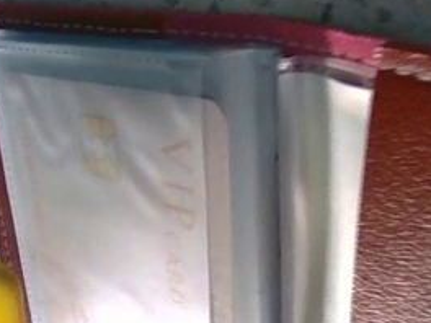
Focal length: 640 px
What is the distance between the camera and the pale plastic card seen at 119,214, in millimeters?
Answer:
113
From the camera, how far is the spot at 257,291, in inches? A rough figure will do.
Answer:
4
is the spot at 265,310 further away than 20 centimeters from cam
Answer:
no
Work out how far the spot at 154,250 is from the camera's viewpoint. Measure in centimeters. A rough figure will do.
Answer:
11
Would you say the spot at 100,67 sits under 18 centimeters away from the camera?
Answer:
yes
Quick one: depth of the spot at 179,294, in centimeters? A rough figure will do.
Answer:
11
